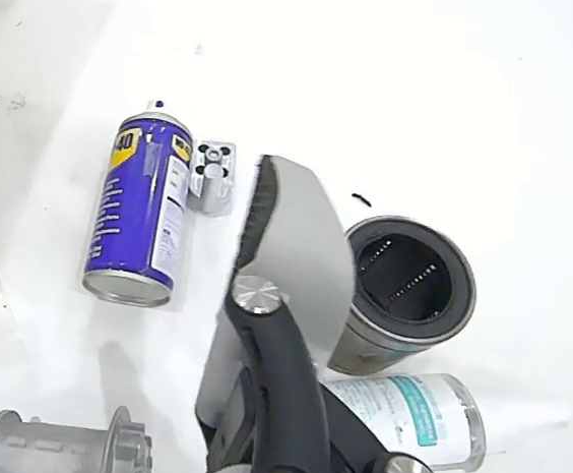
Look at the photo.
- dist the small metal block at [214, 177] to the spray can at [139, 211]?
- 58 millimetres
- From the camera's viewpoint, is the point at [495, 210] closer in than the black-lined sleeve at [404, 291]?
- no
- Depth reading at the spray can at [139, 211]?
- 221 millimetres
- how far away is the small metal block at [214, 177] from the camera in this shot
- 267 millimetres
